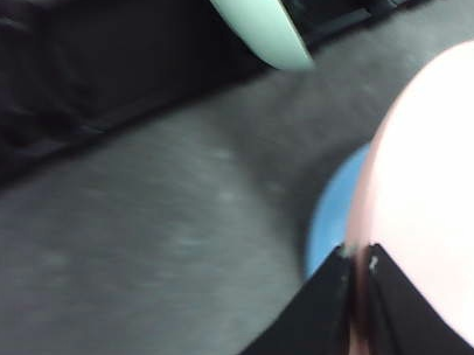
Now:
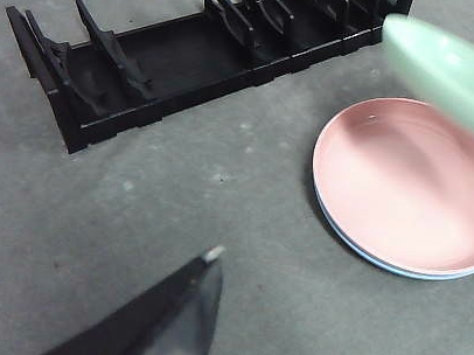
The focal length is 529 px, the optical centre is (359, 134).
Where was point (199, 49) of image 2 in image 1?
[161, 20]
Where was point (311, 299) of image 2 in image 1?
out of view
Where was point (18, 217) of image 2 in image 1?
out of view
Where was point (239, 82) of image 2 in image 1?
[218, 83]
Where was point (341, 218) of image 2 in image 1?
hidden
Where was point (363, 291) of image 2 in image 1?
out of view
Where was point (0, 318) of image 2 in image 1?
out of view
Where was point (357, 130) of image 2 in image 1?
hidden
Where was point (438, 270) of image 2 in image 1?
out of view
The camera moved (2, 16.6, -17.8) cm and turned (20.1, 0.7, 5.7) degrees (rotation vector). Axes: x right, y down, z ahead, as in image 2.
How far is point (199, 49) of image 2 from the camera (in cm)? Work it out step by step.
Same point in image 1: (161, 20)
Lens distortion: small
With the camera's turn undone = (161, 20) rotated by (-20.1, -0.7, -5.7) degrees = (154, 228)
Shift in y = 228 - 49 = 179 px
Pixels from centre = 228 - 134 = 94 px
Depth = (focal length × move down - pixels from centre × move ahead) / shift = (529 × 16.6 - 94 × (-17.8)) / 179 = (8781.4 - (-1673.2)) / 179 = 10454.6 / 179 = 58.4 cm
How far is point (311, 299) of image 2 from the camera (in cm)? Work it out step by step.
Same point in image 1: out of view, so can't triangulate
Depth ≈ 43.6 cm
